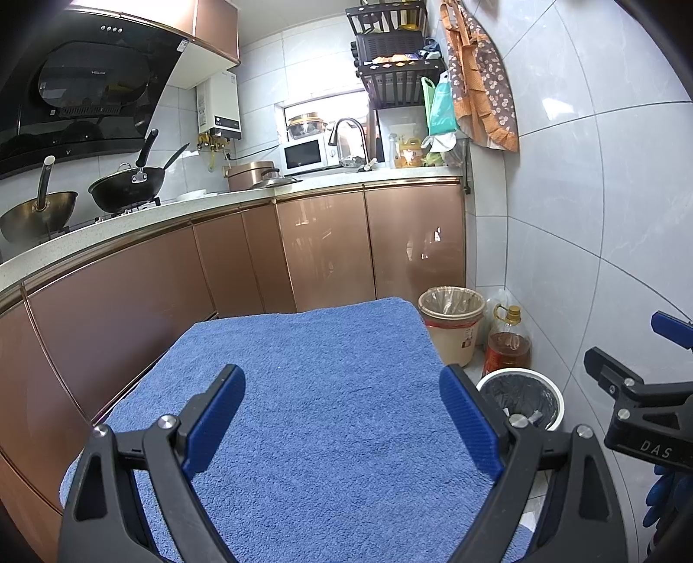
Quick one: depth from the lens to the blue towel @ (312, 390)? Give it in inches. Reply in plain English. The scene depth at the blue towel @ (312, 390) is 15.2 inches.
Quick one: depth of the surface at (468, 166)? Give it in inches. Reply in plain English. The scene depth at the surface at (468, 166) is 35.3 inches.
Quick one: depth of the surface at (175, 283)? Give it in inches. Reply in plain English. The scene depth at the surface at (175, 283) is 25.9 inches.
